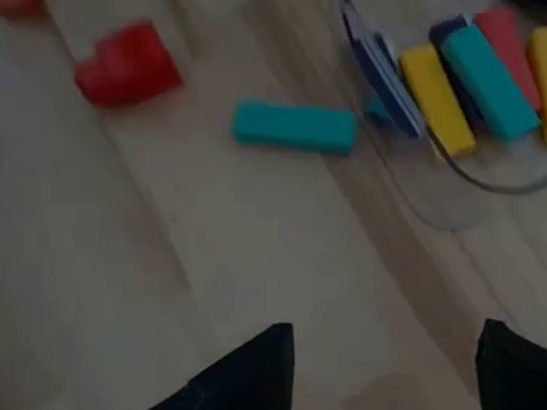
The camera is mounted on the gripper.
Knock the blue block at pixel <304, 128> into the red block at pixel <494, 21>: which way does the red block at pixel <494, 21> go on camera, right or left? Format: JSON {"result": "right"}
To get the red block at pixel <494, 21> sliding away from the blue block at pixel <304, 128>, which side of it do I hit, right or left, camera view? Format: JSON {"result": "left"}
